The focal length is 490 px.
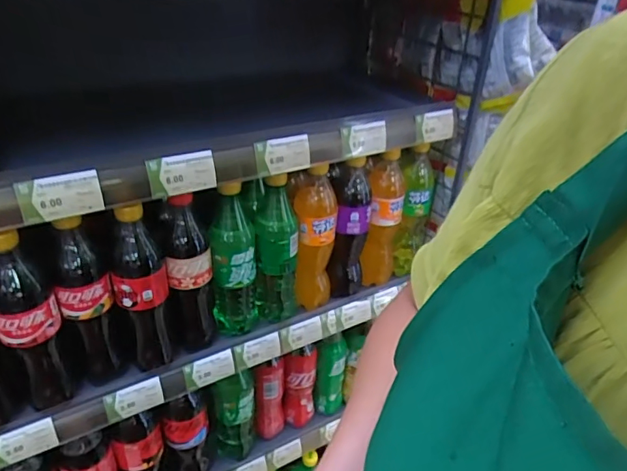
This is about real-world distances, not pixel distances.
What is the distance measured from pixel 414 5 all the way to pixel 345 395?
737 mm

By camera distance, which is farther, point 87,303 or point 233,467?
point 233,467

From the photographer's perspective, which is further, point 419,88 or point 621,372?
point 419,88

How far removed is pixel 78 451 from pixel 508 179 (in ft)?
2.27

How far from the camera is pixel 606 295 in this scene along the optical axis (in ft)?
0.60

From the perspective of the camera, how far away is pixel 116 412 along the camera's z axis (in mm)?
630

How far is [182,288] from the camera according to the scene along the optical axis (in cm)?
62.1

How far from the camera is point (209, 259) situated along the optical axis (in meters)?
0.63

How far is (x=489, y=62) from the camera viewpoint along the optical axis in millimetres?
672

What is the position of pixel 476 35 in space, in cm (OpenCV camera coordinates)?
(22.8, -28.1, 68.2)

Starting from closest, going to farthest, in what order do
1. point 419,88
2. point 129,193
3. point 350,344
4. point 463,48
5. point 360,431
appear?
point 360,431 < point 129,193 < point 463,48 < point 419,88 < point 350,344

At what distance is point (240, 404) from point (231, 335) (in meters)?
0.17

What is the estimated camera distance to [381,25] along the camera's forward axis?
85.6 centimetres

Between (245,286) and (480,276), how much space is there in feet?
1.58

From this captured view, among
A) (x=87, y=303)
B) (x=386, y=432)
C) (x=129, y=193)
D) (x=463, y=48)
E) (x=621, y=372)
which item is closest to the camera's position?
(x=621, y=372)

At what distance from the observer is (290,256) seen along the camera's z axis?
68.1cm

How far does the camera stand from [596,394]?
174 millimetres

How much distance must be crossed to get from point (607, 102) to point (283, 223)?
20.29 inches

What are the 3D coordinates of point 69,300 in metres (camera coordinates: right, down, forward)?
(-0.277, 0.074, 0.551)

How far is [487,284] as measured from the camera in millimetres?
223

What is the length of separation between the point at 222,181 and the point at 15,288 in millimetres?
244

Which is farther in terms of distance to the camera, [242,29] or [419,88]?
[419,88]

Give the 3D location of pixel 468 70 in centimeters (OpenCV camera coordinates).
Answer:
(22.6, -24.0, 70.9)
